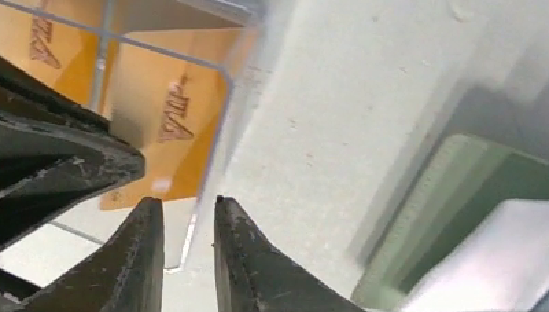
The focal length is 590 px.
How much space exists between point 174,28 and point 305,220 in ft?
0.368

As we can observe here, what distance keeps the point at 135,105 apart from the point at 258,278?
181mm

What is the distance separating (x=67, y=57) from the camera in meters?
0.264

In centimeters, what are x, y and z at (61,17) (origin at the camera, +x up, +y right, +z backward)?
(6.3, -9.7, -25.5)

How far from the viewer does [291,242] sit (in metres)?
0.298

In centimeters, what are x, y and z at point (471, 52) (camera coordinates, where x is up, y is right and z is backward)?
(3.9, 7.3, -23.5)

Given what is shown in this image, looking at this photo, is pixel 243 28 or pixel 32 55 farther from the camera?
pixel 32 55

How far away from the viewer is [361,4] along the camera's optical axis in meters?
0.232

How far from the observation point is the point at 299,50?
0.807 feet

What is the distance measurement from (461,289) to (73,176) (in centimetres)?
17.7

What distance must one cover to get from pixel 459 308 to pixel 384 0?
0.479 ft

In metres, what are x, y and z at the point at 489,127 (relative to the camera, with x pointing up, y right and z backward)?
(0.012, 0.084, -0.249)

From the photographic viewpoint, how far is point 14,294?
1.188 feet

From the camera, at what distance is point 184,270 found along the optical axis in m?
0.322

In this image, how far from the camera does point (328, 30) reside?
240 mm

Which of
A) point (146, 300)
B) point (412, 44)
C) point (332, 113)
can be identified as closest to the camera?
point (146, 300)

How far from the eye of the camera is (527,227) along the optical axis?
0.256 metres

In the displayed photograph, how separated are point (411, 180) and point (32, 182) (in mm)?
159

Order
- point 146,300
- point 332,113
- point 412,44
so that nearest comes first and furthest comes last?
point 146,300 < point 412,44 < point 332,113

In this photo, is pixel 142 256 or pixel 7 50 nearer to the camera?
pixel 142 256

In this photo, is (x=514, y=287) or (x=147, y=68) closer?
(x=147, y=68)

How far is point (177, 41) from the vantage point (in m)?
0.240

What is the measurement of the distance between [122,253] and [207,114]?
158 mm
